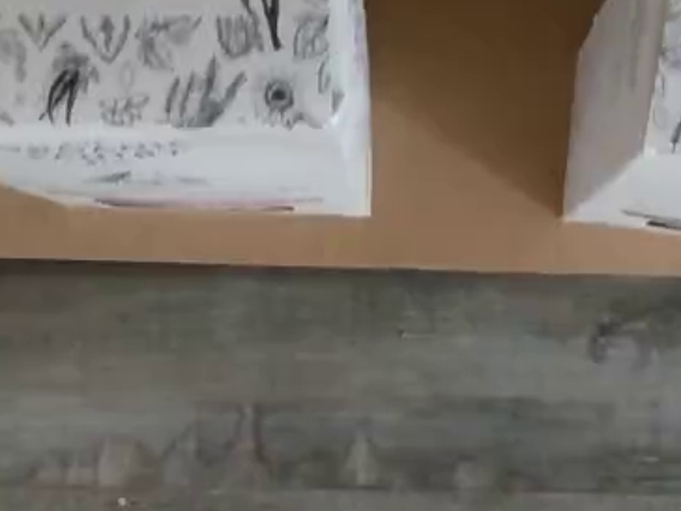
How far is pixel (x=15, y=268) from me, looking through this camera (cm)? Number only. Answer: 51.1
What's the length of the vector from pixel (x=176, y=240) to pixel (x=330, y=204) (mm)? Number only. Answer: 75
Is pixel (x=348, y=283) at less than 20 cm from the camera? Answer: No
